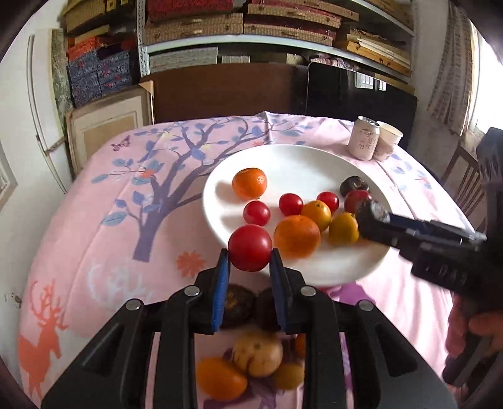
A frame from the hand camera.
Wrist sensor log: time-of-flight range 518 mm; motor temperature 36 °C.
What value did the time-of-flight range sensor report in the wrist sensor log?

The time-of-flight range sensor reported 518 mm.

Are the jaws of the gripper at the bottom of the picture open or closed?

Open

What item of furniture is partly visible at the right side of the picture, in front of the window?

A wooden chair

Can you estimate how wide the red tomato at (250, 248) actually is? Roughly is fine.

Approximately 3 centimeters.

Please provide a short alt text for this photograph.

A robotic gripper reaches toward a white plate of assorted small tomatoes on a table with a pink patterned cloth.

